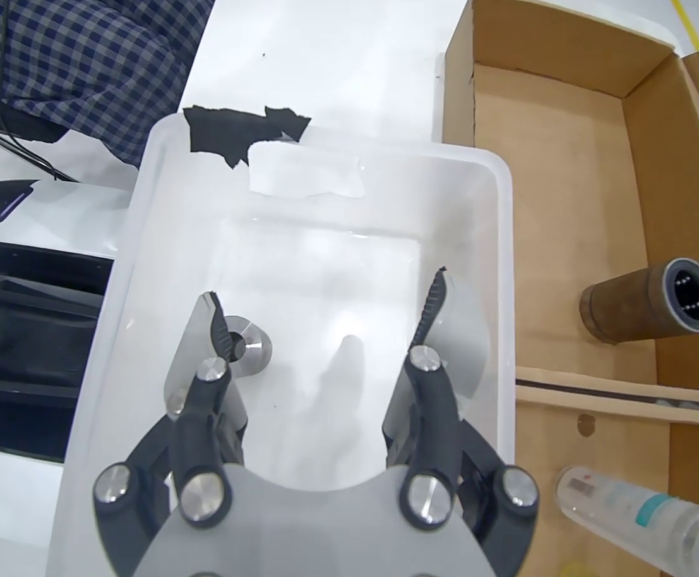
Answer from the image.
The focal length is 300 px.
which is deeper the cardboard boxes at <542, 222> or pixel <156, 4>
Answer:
Pixel <156, 4>
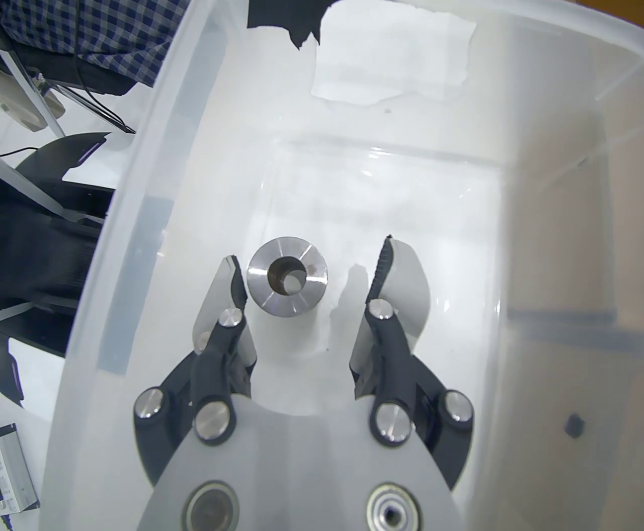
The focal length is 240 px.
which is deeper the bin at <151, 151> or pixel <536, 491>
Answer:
Pixel <536, 491>
